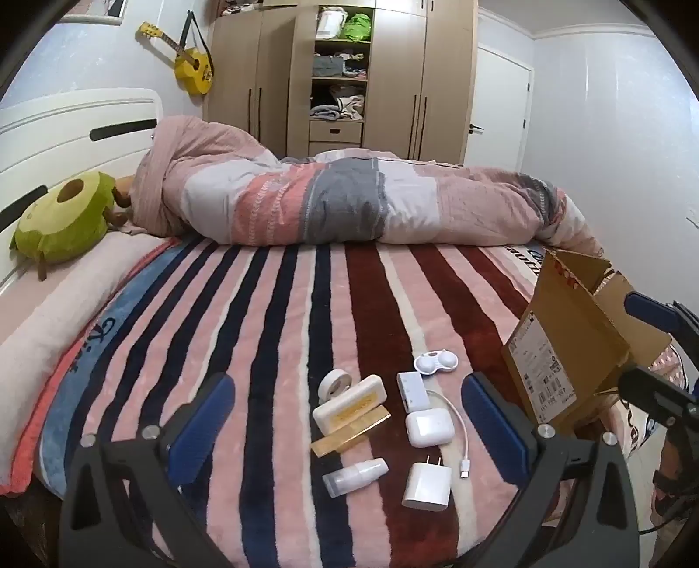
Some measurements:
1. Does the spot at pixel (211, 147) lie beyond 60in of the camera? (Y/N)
N.
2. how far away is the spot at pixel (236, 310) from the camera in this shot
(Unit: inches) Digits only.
16.1
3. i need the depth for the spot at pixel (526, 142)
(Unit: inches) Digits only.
88.7
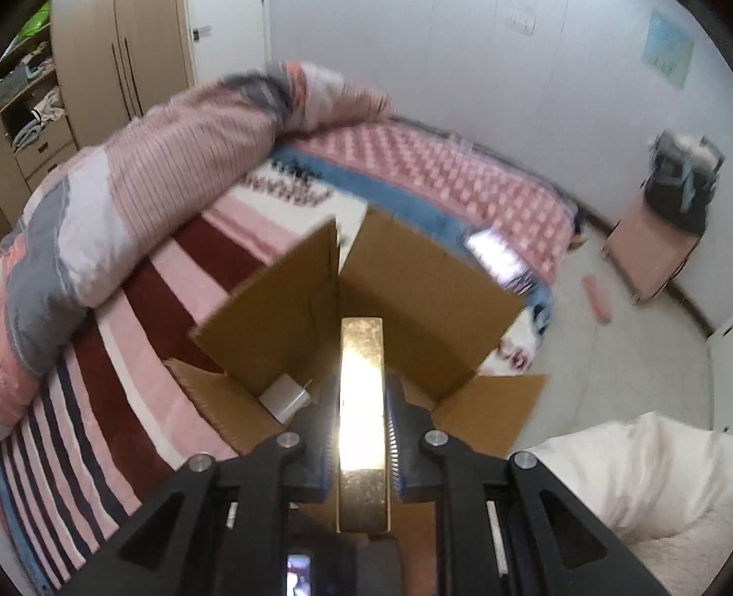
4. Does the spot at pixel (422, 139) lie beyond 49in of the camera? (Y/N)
N.
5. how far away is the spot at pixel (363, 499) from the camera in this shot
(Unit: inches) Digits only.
3.4
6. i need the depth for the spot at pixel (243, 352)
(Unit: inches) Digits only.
8.4
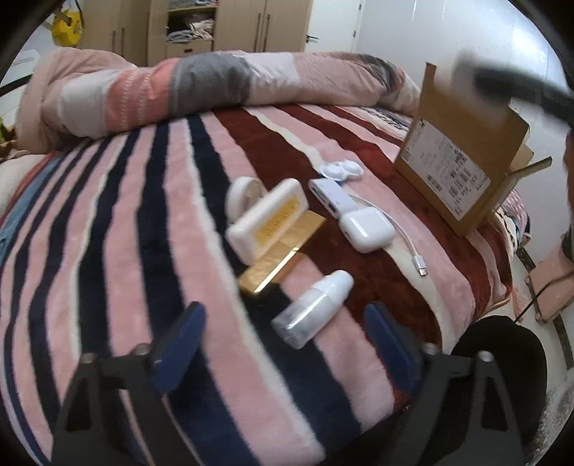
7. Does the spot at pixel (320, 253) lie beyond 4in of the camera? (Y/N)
Y.
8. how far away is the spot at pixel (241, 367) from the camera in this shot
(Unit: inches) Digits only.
4.6
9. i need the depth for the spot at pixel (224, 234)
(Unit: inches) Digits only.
7.1
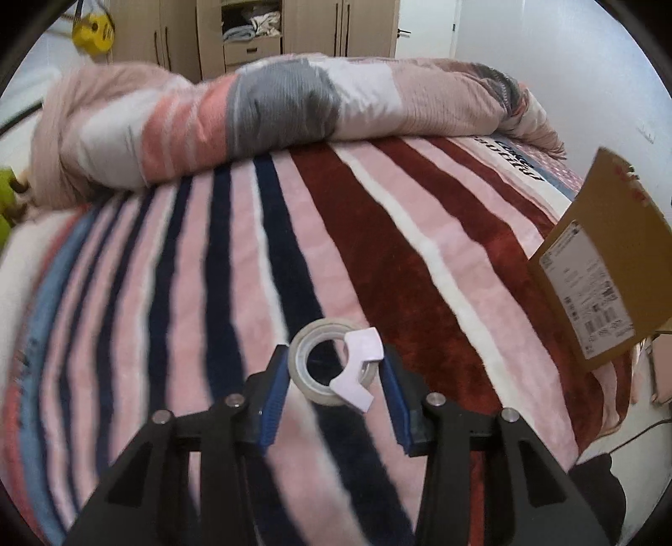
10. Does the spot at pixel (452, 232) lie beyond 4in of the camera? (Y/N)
Y.
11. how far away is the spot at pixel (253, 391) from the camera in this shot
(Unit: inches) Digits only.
3.3
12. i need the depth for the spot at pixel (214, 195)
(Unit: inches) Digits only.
13.0
